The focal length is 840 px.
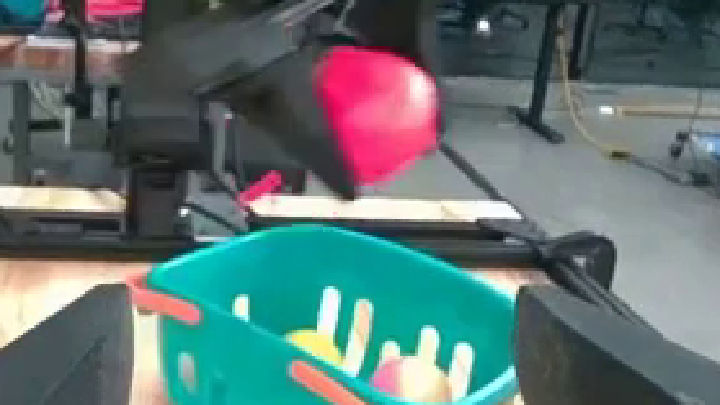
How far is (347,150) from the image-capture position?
14.02 inches

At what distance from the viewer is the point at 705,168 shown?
14.565 ft

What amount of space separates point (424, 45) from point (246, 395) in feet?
0.71

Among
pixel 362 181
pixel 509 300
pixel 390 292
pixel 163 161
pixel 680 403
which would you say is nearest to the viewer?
pixel 680 403

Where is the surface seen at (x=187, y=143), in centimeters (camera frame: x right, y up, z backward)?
(-14.9, 5.1, -70.4)

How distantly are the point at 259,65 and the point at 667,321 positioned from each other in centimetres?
273.3

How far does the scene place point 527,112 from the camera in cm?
511.7

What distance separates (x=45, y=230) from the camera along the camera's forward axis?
723mm

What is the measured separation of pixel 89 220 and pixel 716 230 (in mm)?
3410

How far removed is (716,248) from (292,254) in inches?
126.89

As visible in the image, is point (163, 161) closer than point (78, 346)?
No

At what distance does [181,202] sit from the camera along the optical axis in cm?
74.5

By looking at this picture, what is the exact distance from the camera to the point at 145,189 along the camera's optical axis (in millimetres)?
733

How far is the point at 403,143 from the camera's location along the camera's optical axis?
36.4 centimetres

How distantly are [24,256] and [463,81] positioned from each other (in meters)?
4.77

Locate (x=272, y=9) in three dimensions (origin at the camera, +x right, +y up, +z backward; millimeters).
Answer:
(-36, 78, -335)

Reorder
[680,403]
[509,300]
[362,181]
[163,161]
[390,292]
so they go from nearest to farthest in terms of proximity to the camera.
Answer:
1. [680,403]
2. [362,181]
3. [509,300]
4. [390,292]
5. [163,161]

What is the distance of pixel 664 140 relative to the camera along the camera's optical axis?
5.06 meters

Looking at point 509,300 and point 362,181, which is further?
point 509,300

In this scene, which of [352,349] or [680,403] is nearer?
[680,403]

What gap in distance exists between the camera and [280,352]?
0.43 meters

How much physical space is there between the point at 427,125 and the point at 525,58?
5.12 meters

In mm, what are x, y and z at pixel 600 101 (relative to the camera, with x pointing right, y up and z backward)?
(1473, 631, -5368)
